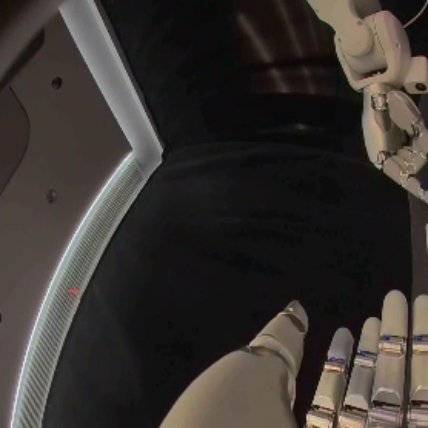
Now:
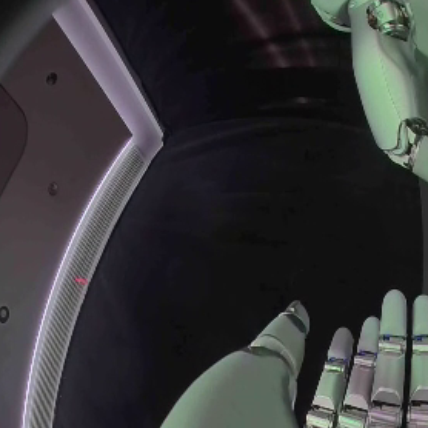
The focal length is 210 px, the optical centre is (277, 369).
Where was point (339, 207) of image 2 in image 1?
[332, 237]
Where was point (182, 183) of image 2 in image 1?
[179, 202]
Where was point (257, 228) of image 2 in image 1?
[251, 255]
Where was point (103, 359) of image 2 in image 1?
[93, 372]
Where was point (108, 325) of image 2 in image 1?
[99, 339]
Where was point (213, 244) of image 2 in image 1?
[206, 267]
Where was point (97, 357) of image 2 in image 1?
[87, 370]
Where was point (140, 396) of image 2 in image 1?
[129, 414]
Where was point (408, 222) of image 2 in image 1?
[400, 254]
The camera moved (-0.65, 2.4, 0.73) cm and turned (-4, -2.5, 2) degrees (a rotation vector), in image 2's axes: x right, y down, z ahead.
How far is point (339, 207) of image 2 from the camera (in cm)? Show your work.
Same point in image 1: (332, 237)
Lens distortion: too large to triangulate
Estimated depth ~ 60.3 cm
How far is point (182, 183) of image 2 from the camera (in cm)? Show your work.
Same point in image 1: (179, 202)
Lens distortion: too large to triangulate
Estimated depth ~ 79.0 cm
